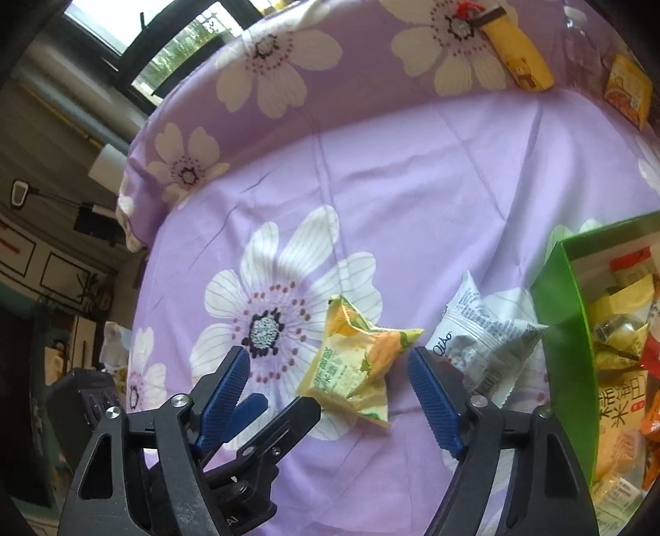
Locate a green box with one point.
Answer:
(564, 329)

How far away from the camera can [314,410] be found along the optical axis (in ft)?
0.419

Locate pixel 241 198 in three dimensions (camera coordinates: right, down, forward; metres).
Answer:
(-0.123, -0.118, 0.333)

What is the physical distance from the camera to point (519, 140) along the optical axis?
17.8cm

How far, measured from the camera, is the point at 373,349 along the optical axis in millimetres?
158

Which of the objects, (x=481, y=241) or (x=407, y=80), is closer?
(x=481, y=241)

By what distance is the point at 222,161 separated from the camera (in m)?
0.441

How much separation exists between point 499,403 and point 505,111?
31.3 cm

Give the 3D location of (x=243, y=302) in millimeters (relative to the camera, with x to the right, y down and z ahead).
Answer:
(-93, 22, 268)

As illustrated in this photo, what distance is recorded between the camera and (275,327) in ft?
0.791

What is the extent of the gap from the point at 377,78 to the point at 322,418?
427 millimetres

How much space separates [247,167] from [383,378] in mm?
379

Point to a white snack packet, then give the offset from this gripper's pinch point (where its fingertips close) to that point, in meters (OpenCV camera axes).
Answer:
[483,342], offset (0.082, -0.004, -0.013)

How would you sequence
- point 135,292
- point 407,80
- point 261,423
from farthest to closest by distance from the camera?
point 135,292, point 407,80, point 261,423

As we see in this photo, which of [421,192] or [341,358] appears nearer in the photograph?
[341,358]

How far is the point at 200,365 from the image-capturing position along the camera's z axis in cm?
26.7

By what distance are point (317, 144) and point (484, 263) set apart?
0.266 m

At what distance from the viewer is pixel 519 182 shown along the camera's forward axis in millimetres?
170

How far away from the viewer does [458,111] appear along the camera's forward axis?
0.233m
